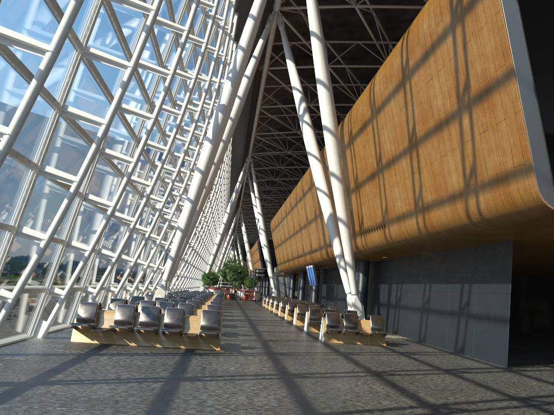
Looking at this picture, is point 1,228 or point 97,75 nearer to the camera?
point 1,228

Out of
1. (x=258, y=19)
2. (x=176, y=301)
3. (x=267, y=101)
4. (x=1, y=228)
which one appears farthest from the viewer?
(x=267, y=101)

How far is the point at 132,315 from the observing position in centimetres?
1077

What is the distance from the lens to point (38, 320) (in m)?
10.7

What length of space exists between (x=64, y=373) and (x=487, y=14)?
9.10 meters

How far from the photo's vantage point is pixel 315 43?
1839 centimetres

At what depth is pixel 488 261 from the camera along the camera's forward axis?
1284cm

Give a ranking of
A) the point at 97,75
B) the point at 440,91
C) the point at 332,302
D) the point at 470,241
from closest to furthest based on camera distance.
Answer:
1. the point at 97,75
2. the point at 440,91
3. the point at 470,241
4. the point at 332,302

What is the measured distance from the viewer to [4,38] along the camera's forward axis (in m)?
6.17

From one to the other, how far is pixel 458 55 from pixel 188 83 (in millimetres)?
11485

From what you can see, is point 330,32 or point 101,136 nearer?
point 101,136

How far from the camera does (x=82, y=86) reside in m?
9.60

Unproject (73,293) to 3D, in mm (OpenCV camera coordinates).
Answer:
(-5408, 2270, 12901)

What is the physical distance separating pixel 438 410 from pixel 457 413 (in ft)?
0.78

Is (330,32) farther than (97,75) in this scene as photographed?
Yes

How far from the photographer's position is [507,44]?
8.54m

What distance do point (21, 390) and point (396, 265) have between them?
52.7 ft

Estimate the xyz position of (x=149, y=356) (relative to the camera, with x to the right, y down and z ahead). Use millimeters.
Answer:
(-2446, 2850, 9201)

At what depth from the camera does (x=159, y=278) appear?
79.4 feet

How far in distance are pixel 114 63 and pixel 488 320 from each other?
34.4 feet

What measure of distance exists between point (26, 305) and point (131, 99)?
225 inches

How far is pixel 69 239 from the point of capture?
11.1 metres

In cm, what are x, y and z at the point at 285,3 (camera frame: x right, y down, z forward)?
(46, -1091, 2799)
